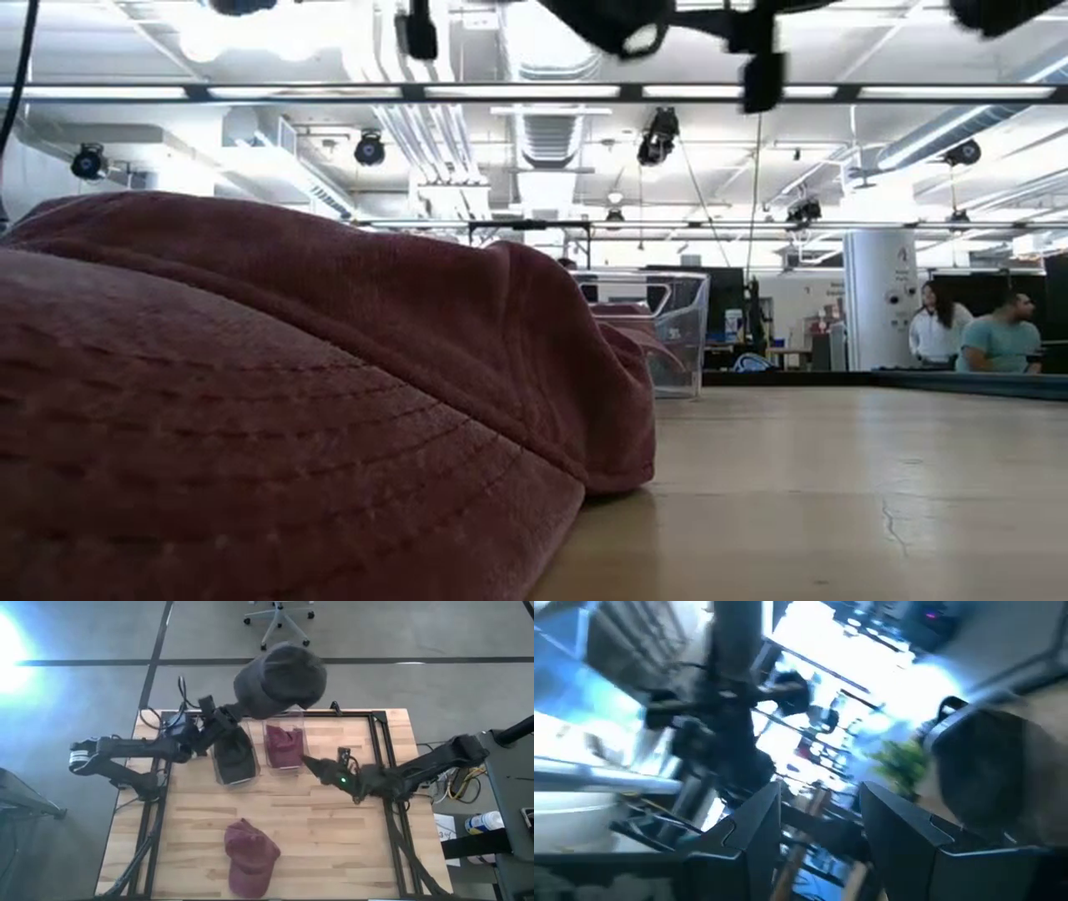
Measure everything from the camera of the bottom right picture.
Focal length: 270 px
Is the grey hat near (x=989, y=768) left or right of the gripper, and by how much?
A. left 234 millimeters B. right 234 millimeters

B.

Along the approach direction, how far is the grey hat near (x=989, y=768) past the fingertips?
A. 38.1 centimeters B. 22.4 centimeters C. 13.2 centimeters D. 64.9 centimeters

B.

